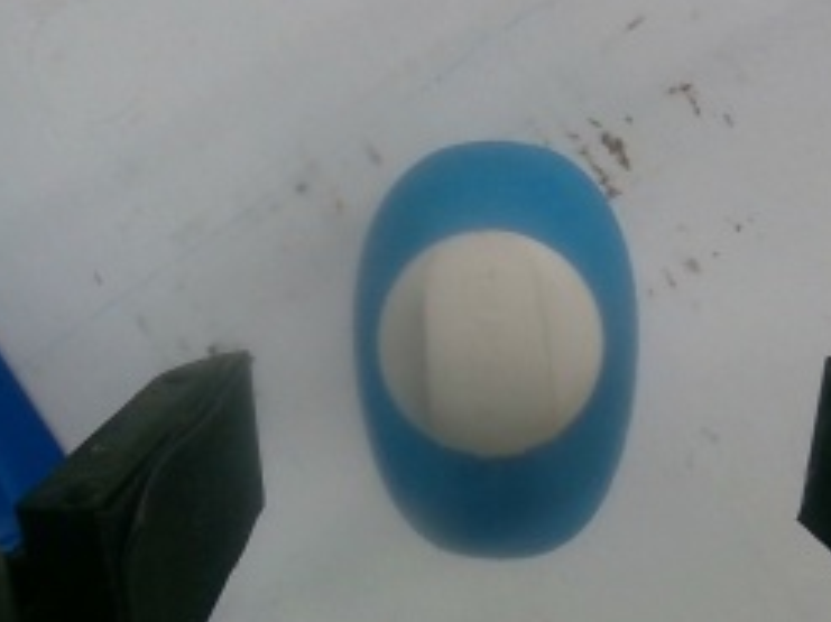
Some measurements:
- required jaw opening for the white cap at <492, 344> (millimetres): 32
